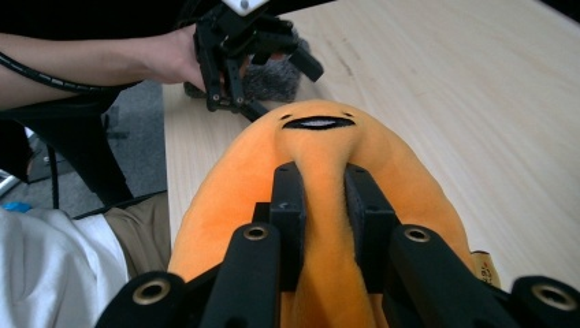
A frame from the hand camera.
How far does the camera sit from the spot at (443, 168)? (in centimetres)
Estimated at 31.2 cm.
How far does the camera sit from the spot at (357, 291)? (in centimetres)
Estimated at 7.9 cm.
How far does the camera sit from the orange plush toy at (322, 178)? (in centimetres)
Estimated at 9.5 cm.
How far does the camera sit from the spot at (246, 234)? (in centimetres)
Estimated at 7.0 cm.
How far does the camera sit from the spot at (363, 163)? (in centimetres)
Estimated at 12.4 cm.
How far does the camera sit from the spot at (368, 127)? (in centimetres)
Estimated at 14.4 cm.
